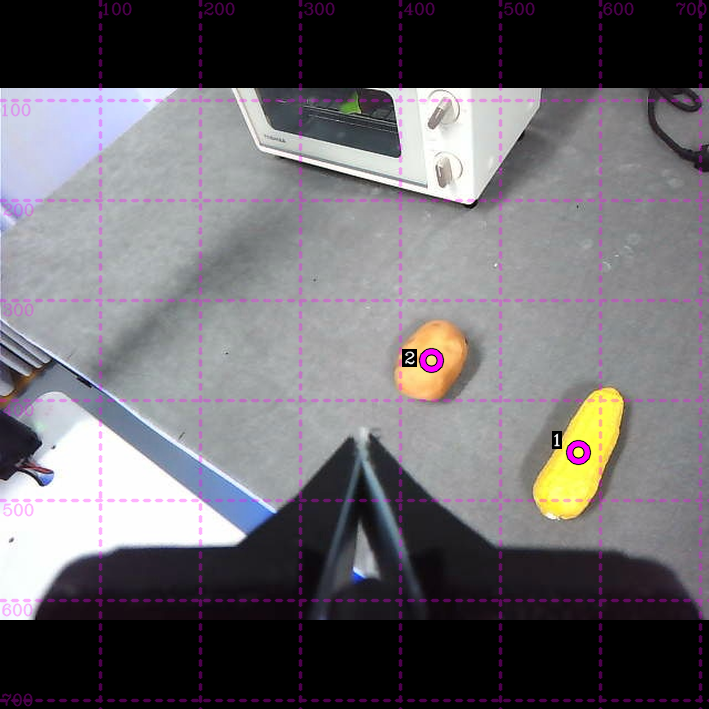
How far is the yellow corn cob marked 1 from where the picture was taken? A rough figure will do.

419 mm

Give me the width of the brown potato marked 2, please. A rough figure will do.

64 mm

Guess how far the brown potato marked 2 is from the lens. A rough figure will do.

480 mm

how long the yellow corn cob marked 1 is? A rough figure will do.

130 mm

